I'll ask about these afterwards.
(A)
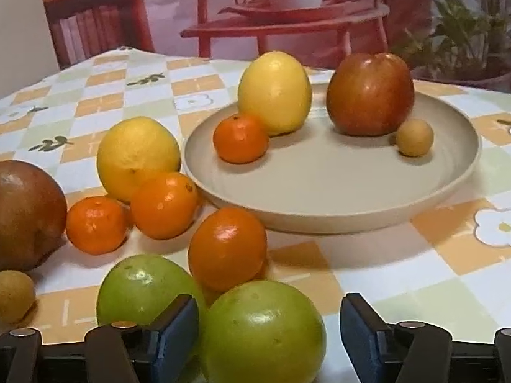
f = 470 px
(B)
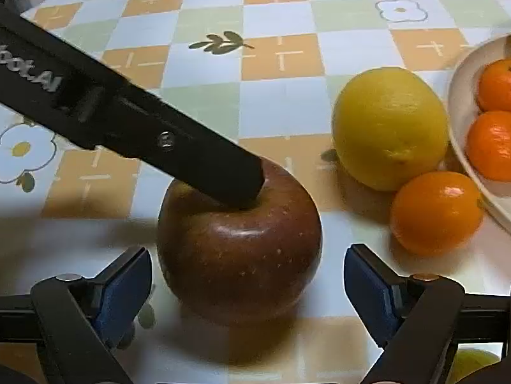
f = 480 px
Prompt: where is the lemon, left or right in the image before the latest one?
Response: left

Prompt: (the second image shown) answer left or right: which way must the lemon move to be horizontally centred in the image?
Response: left

